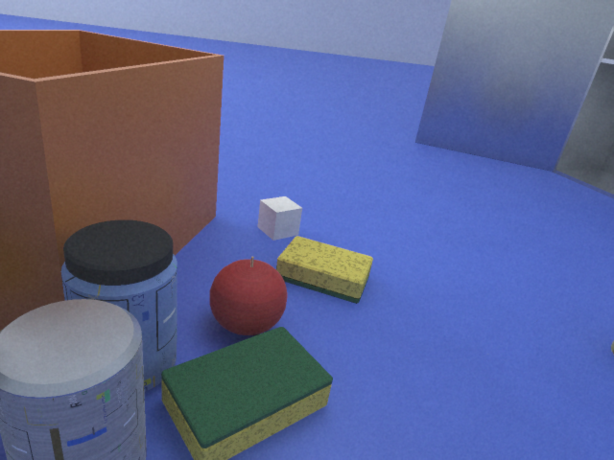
The block seen at (x=279, y=218) vs the spot at pixel (x=470, y=320): is the first one nearer the camera? Reply YES or NO.
NO
What depth does the camera see the sponge seen at (x=325, y=268) at?
486 mm
Camera distance of the spot at pixel (x=27, y=338)?
225 mm
Find the depth of the spot at pixel (x=163, y=261).
301 mm
Between the spot at pixel (x=245, y=306) and the spot at pixel (x=190, y=428), what's closest to the camera?
The spot at pixel (x=190, y=428)
